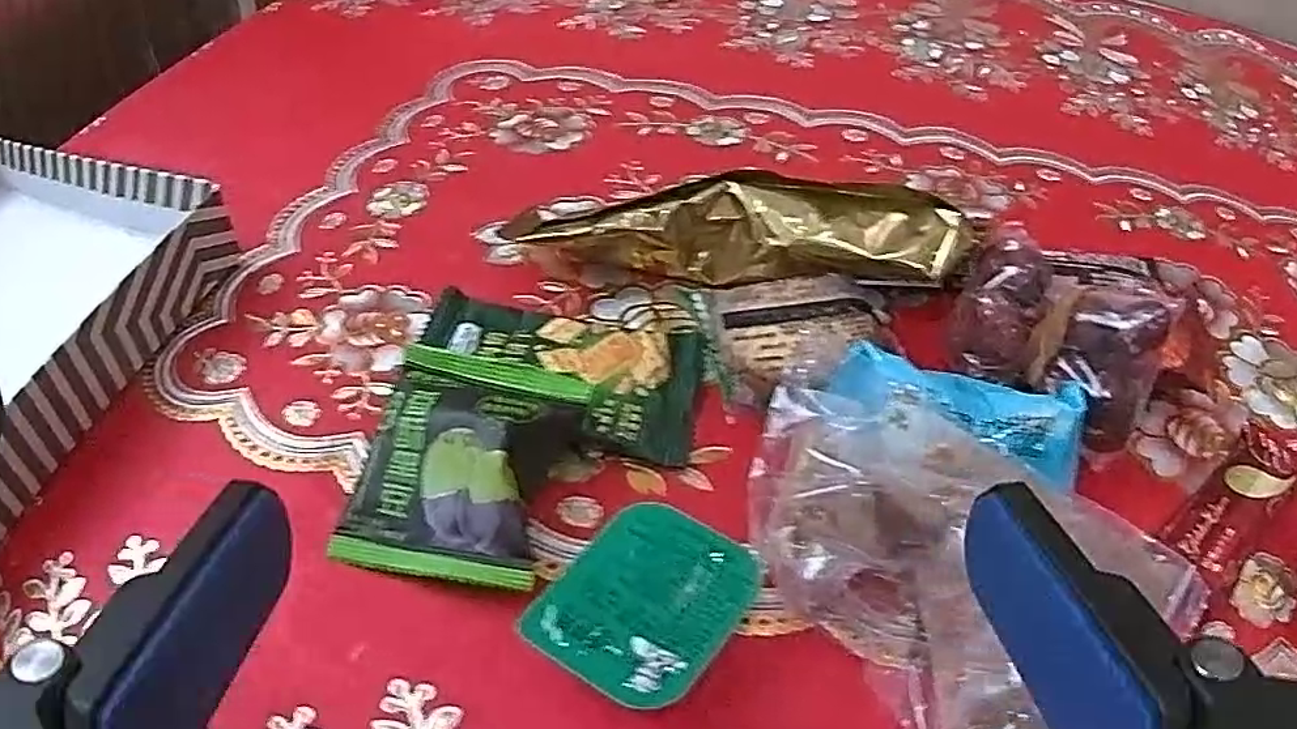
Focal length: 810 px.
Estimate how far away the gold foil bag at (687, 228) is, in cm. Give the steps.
Actual size ≈ 16.9 cm
Edges: (502, 230), (969, 227)
Size in pixels = √((969 - 502)² + (230 - 227)²) = 467 px
Distance = focal length · actual size / size in pixels = 810 · 16.9 / 467 = 29.3 cm
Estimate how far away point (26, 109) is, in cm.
56.1
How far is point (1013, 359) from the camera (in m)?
0.235
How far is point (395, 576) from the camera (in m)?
0.208
